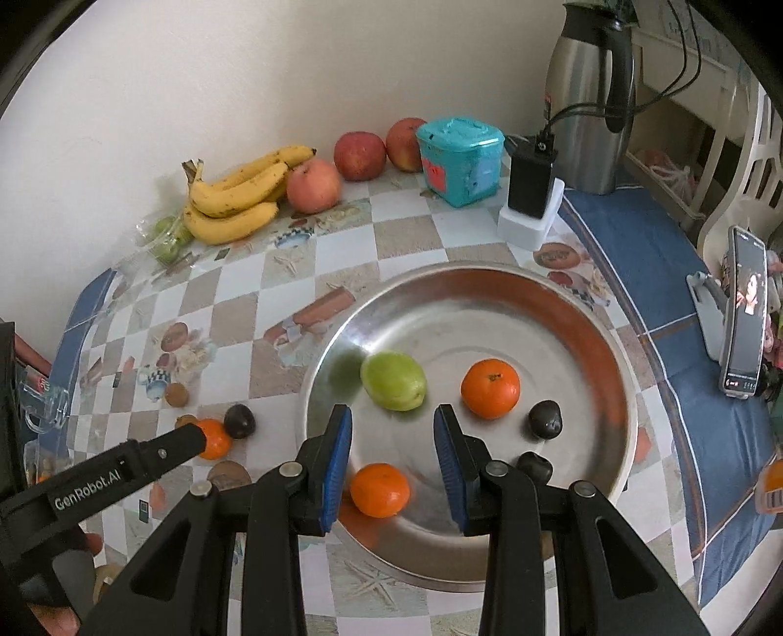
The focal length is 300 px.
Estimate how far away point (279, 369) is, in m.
0.253
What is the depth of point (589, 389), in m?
0.186
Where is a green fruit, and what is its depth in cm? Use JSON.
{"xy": [392, 378], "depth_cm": 19.4}
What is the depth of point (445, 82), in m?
0.325
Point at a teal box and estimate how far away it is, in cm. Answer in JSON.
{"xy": [460, 148], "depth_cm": 24.9}
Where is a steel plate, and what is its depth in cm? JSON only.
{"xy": [449, 314], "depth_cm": 24.4}
